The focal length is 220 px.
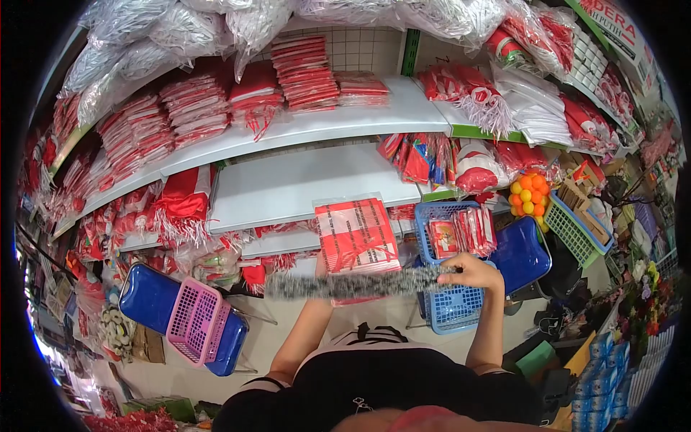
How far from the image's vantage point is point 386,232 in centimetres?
42.4

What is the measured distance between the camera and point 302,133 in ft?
1.69

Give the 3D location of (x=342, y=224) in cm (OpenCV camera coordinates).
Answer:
(-2.3, 1.4, 42.1)

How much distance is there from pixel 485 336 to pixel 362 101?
0.64m

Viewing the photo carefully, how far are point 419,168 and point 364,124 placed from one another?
375 millimetres

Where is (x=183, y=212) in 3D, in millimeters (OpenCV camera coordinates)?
(-653, -22, 660)

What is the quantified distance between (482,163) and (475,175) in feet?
0.26

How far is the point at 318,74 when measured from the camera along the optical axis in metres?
0.49

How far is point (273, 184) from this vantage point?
932 mm

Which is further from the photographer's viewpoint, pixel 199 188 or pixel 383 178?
pixel 383 178

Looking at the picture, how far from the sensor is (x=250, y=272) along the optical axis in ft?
4.27

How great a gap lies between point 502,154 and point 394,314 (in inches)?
45.03

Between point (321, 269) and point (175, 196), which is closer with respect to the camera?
point (321, 269)

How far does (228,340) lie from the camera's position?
841mm

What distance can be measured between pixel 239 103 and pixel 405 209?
0.89m

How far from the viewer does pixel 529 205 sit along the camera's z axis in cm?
83.0

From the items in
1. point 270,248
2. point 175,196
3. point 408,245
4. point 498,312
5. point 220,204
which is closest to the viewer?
point 498,312

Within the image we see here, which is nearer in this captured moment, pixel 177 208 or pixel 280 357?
pixel 280 357

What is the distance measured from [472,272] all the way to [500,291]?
72 millimetres

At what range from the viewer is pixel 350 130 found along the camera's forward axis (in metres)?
0.53

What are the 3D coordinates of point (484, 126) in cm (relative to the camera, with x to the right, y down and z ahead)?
(41.5, -29.1, 57.6)

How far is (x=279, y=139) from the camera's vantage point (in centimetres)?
51.1

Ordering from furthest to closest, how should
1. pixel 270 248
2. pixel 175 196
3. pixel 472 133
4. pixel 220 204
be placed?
pixel 270 248 > pixel 220 204 > pixel 175 196 > pixel 472 133
